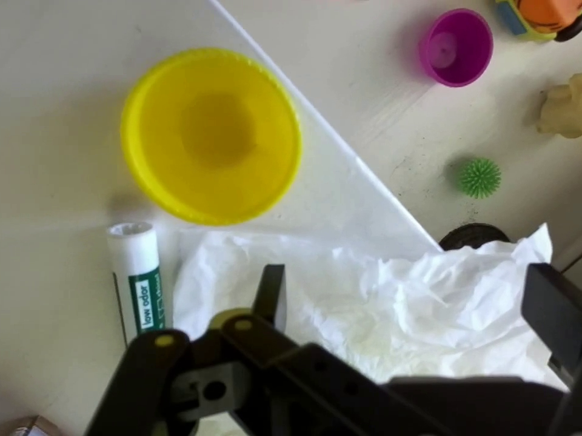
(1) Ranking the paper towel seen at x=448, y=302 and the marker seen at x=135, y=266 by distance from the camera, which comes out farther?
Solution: the paper towel
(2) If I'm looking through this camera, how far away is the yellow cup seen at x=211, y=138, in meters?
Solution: 0.182 meters
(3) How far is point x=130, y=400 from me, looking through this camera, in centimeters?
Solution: 8.9 centimeters
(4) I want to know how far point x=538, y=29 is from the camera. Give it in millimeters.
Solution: 357 millimeters
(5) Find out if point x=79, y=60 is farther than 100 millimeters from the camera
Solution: yes
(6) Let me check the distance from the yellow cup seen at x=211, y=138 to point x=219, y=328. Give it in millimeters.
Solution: 91 millimeters
